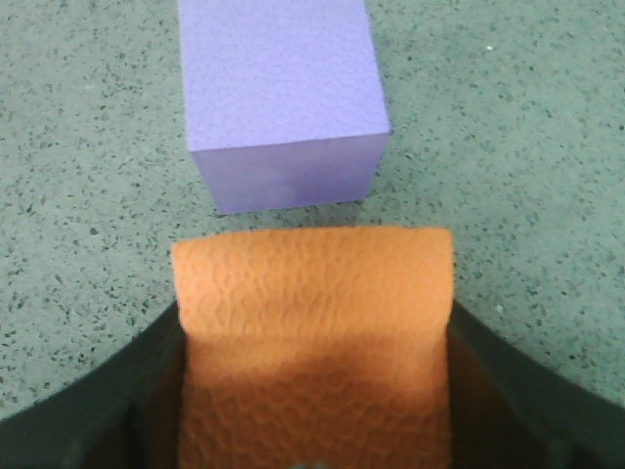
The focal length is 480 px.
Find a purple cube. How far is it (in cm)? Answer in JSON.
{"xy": [282, 97], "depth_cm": 14.4}
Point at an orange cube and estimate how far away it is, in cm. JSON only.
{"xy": [313, 293], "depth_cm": 9.6}
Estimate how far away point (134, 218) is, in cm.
19.2
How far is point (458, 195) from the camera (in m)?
0.20
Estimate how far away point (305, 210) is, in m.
0.20
